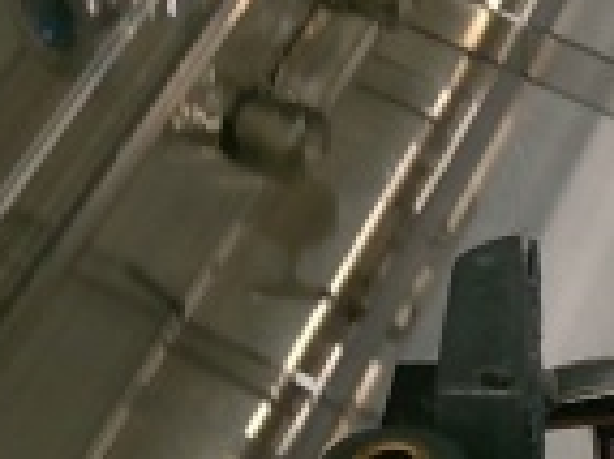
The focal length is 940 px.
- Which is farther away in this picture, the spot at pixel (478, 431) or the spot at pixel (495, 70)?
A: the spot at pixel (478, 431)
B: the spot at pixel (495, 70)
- B
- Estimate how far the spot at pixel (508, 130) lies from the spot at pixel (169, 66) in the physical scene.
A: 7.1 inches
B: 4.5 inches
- B
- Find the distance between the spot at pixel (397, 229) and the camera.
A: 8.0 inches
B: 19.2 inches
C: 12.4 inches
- A
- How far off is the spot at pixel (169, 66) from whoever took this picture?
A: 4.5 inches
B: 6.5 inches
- A
